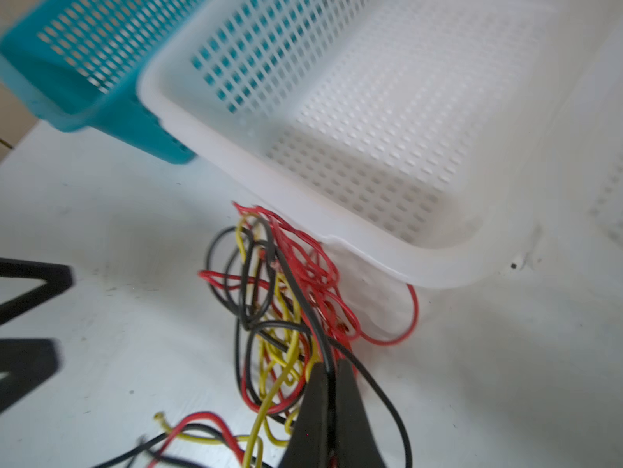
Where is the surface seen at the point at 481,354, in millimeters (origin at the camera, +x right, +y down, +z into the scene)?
(111, 74, 165)

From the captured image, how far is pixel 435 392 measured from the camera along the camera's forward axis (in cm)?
16.6

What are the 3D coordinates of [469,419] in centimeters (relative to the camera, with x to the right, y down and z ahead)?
(9.7, 10.6, 15.6)

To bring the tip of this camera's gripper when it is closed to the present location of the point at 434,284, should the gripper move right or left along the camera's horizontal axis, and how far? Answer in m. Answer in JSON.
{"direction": "right", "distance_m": 0.039}

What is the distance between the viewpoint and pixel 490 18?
25.1cm

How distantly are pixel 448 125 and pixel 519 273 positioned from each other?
13.0 cm

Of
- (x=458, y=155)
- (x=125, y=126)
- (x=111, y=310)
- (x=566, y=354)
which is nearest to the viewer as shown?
(x=566, y=354)

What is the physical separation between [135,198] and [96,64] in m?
0.201

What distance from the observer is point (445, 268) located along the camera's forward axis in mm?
93

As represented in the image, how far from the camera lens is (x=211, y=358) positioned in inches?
8.64

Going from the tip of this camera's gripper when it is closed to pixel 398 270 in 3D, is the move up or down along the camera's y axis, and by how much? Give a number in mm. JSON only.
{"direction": "up", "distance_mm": 35}

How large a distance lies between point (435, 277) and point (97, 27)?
0.491 m

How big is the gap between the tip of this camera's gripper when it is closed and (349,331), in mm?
102

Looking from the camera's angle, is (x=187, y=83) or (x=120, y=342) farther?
(x=120, y=342)

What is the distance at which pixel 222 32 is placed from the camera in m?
0.218

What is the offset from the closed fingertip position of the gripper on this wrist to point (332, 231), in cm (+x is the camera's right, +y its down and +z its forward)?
(0.3, -4.9, 1.7)

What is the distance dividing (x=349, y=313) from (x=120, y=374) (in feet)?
0.663

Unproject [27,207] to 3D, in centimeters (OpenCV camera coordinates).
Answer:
(-36.2, -3.2, 36.5)

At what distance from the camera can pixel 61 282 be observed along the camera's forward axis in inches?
7.77

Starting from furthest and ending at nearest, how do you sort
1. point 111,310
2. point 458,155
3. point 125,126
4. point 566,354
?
point 111,310, point 125,126, point 458,155, point 566,354

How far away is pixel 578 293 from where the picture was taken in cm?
15.8

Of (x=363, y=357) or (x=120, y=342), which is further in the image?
(x=120, y=342)

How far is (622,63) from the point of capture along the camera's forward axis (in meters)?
0.094

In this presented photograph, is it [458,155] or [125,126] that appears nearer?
[458,155]

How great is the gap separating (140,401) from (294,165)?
22.6 cm

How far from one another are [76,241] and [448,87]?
42.4 cm

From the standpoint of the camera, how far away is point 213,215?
272 mm
